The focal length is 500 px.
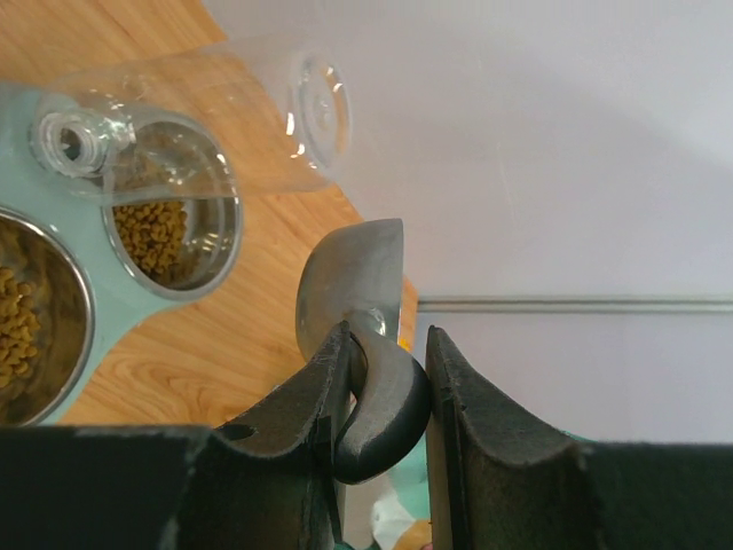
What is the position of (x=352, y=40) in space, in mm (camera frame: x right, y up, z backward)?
(-13, 226, -480)

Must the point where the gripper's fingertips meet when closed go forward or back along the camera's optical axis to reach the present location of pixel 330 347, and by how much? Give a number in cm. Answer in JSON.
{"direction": "back", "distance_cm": 2.8}

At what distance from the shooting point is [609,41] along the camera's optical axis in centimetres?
43.6

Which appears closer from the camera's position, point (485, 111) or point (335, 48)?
point (335, 48)

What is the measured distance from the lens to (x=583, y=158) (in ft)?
1.925

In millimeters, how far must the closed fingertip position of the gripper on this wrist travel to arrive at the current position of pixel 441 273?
826

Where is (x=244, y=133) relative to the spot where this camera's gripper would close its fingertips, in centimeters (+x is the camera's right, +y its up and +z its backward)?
(-6.2, 8.3, -7.8)

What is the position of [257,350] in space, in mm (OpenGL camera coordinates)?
(-116, -80, -533)

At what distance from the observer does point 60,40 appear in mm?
340

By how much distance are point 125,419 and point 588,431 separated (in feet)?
2.630

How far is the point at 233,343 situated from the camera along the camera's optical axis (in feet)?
1.634

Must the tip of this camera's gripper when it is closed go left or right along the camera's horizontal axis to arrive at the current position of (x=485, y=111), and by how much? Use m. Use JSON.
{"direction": "right", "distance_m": 0.124}

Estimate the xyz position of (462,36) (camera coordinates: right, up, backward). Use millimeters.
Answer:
(89, 222, -455)

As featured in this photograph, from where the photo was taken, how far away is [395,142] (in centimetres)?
61.4

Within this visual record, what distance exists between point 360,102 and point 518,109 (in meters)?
0.175

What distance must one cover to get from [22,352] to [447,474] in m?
0.277

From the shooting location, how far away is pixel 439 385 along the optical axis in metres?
0.107

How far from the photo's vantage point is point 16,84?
0.894 feet

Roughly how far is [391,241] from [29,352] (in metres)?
0.227

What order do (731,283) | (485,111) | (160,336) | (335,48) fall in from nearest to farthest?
(160,336) < (335,48) < (485,111) < (731,283)

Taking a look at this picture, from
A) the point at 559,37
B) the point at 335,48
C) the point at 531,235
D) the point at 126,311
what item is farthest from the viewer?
the point at 531,235

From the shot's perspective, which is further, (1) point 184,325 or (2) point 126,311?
(1) point 184,325

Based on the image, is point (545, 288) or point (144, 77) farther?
point (545, 288)

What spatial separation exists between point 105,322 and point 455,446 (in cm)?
27.7

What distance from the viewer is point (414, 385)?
0.116 meters

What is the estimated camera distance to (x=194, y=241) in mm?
413

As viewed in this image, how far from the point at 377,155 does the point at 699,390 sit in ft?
2.353
